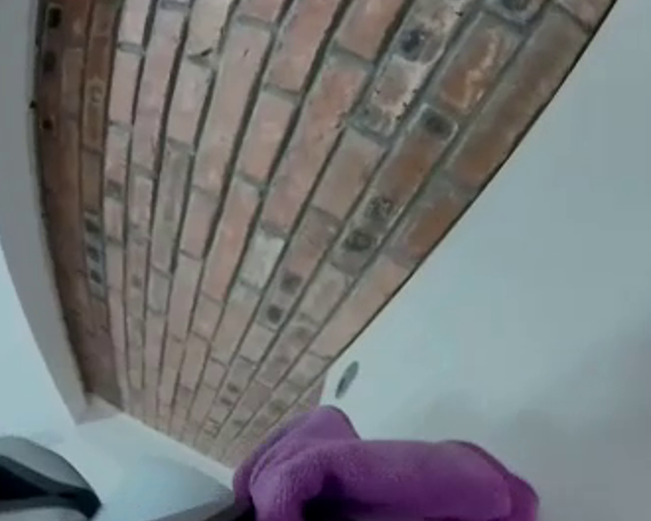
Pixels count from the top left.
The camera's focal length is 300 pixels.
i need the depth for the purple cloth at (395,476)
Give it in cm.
8.2 cm.
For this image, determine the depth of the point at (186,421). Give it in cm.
82.2 cm.
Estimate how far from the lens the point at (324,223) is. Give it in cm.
43.5 cm.
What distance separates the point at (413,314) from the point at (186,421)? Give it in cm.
86.9 cm.
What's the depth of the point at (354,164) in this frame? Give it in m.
0.392 m.
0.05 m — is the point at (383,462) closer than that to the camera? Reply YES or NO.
NO.
